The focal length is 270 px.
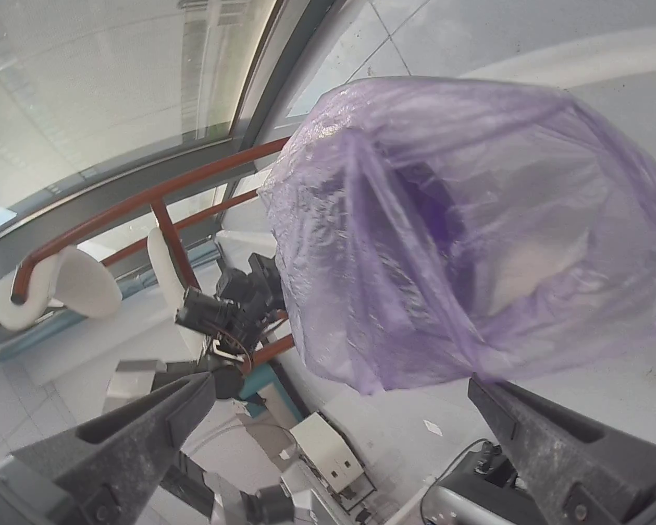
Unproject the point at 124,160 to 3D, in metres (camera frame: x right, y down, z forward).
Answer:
(-0.665, -0.319, 0.726)

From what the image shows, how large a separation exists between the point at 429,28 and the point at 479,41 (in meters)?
0.079

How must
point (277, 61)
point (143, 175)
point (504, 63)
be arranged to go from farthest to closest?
point (143, 175) → point (277, 61) → point (504, 63)

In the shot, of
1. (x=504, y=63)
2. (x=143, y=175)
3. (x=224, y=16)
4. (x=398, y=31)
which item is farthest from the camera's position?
(x=143, y=175)

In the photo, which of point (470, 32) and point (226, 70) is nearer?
point (470, 32)

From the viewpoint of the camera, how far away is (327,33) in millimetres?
418

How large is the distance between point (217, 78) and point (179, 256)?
45.5cm

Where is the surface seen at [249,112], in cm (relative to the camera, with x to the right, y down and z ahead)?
(-23.3, -43.4, 71.2)

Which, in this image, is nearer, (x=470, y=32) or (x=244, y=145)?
(x=470, y=32)

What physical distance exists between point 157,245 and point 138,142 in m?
0.441

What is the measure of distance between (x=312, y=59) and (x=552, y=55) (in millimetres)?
461

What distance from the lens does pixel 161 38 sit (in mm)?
366

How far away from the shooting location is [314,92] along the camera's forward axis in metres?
0.533

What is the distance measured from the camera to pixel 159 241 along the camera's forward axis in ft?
1.603

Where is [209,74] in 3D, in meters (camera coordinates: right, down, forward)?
(-0.295, -0.452, 0.545)

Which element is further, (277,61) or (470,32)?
(277,61)

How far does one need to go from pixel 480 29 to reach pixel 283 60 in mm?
430

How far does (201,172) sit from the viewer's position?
19.48 inches

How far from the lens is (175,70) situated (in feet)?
1.559

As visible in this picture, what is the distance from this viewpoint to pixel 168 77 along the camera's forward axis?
0.483 metres

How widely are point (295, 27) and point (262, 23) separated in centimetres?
10.2

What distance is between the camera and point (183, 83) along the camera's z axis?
0.533 m

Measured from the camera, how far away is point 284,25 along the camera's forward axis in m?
0.419
